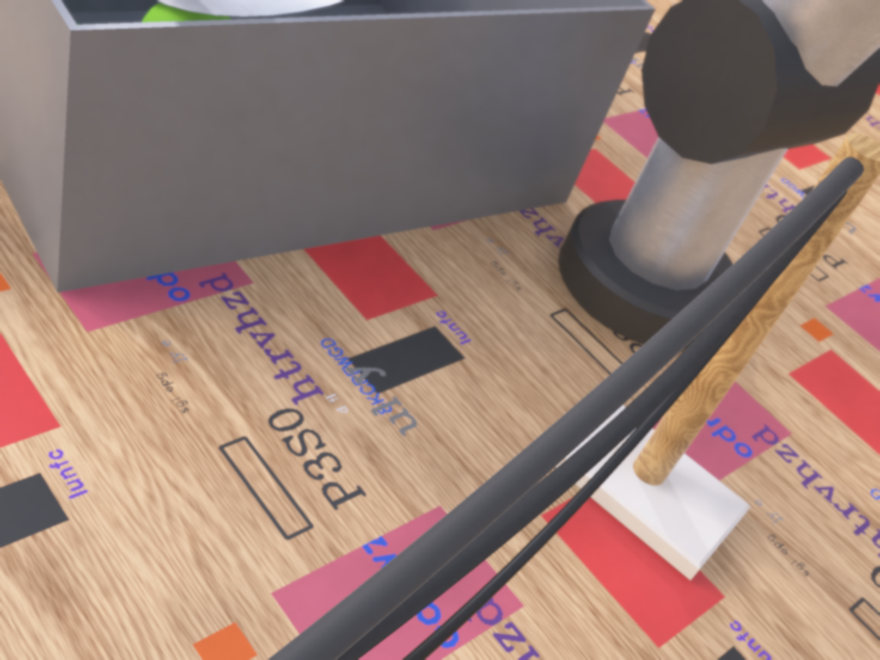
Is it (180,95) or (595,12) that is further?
(595,12)

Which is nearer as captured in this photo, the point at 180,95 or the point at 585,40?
the point at 180,95

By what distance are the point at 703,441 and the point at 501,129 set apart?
0.250 metres

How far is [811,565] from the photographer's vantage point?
0.610 m

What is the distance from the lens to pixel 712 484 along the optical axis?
0.614 meters

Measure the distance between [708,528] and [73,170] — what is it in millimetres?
401

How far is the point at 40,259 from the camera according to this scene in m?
0.608

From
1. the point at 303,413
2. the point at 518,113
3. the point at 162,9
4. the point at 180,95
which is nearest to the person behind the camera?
the point at 180,95

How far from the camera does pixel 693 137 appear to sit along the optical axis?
0.625 metres

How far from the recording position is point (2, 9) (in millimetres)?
568

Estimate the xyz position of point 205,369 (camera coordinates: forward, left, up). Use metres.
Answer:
(0.585, 0.133, -0.022)

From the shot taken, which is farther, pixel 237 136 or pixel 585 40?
pixel 585 40

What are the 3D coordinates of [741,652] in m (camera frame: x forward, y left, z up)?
(0.550, -0.161, -0.173)

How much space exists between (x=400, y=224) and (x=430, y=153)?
6.1cm

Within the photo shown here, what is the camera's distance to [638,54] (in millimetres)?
1057

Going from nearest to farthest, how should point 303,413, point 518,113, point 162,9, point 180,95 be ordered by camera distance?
point 180,95, point 303,413, point 162,9, point 518,113

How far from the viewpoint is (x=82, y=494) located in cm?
50.4

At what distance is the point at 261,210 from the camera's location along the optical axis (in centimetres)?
63.7

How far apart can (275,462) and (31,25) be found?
0.260m

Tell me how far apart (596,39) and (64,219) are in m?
0.365

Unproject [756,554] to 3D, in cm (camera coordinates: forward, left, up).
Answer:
(60.4, -18.6, -13.2)

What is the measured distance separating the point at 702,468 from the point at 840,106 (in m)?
0.235

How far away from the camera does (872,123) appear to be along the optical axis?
1102 mm
